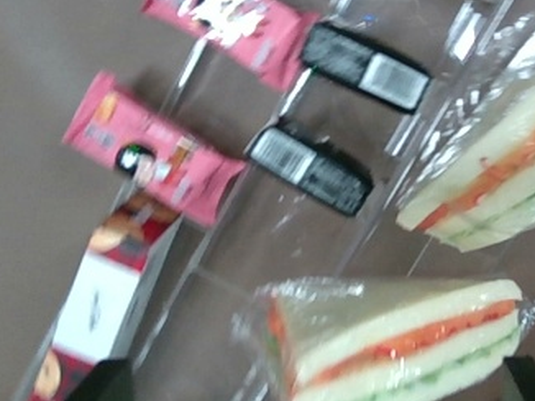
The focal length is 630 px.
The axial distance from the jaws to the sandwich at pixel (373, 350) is 5.2 in.
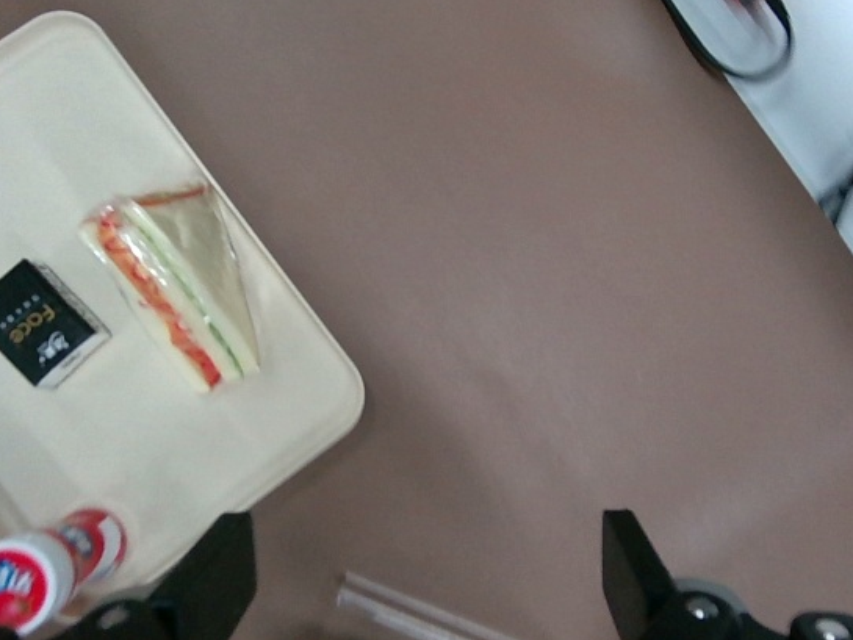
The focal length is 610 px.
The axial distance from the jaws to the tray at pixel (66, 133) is 12.0 in.
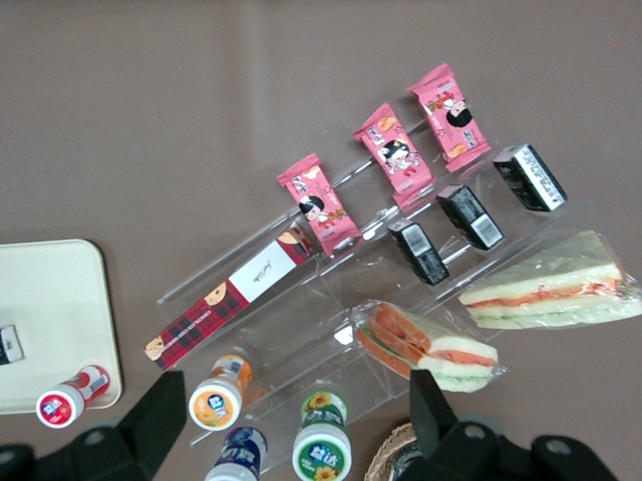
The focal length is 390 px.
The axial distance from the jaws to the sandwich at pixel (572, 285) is 6.7 in.
